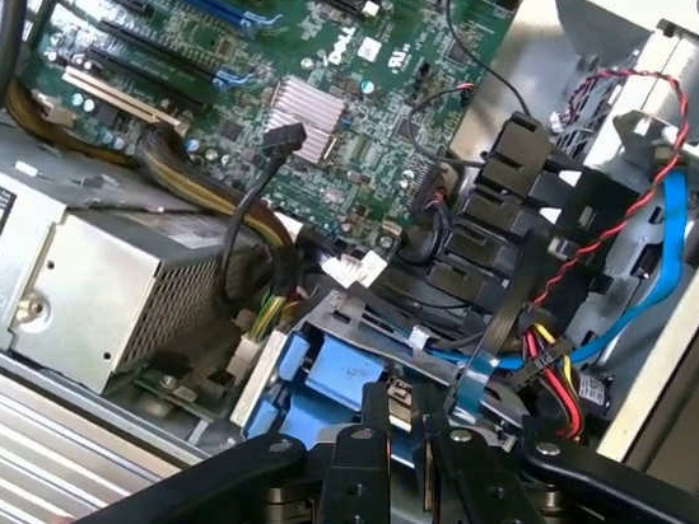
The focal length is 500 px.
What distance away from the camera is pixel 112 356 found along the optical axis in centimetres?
20.5

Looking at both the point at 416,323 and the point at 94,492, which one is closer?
the point at 416,323

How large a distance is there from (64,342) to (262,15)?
9.54 inches

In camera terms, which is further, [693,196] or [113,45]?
[113,45]

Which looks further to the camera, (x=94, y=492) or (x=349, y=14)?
(x=94, y=492)

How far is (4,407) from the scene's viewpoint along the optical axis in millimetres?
399

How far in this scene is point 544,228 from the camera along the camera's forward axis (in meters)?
0.250

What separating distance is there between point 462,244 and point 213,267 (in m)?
0.132

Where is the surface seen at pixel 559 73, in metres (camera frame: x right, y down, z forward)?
(0.142, -0.128, 0.332)

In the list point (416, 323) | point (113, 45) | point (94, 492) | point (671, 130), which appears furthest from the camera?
point (94, 492)

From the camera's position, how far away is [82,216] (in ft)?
0.672

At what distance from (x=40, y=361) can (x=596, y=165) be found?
269 millimetres

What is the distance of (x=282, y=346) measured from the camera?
0.682 feet

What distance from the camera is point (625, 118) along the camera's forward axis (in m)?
0.192

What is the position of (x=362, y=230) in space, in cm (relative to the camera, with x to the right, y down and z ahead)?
(0.9, -2.1, 34.0)

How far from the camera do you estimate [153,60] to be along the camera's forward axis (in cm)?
34.0

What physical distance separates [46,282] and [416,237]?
0.725 ft

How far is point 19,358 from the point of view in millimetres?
209

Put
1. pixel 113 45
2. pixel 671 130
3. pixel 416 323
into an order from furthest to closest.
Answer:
pixel 113 45
pixel 416 323
pixel 671 130

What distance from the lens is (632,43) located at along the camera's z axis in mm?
251

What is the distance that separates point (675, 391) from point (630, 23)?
0.572 ft

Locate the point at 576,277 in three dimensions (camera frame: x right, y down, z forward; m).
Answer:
(0.112, 0.008, 0.245)

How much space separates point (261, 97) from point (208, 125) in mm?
42
